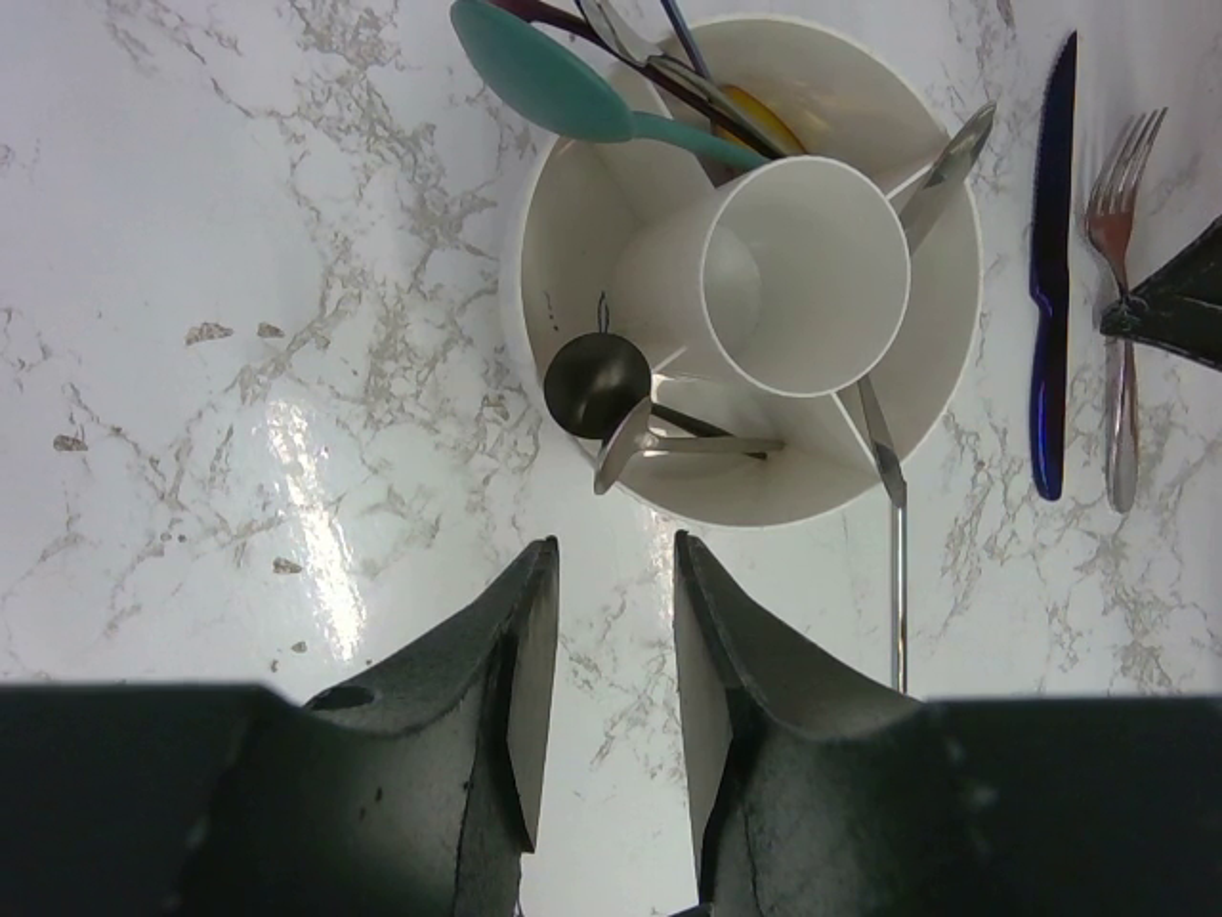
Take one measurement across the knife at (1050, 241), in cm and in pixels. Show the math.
Actual size: about 20.1 cm
Opposite edges: (1043, 495), (1056, 64)
Size in pixels = sqrt((1056 - 1043)^2 + (495 - 64)^2) = 431 px
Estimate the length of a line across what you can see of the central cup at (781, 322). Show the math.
Actual size: about 6.0 cm
Opposite edges: (713, 196), (821, 394)
Size in pixels = sqrt((821 - 713)^2 + (394 - 196)^2) = 226 px
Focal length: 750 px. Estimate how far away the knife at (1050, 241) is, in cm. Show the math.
Distance from the camera = focal length * actual size / size in pixels = 750 * 20.1 / 431 = 35.0 cm
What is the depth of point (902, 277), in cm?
20.4
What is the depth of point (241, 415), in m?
0.28
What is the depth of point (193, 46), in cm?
25.5
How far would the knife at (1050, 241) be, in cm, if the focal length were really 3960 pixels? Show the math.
Distance from the camera = focal length * actual size / size in pixels = 3960 * 20.1 / 431 = 184.7 cm
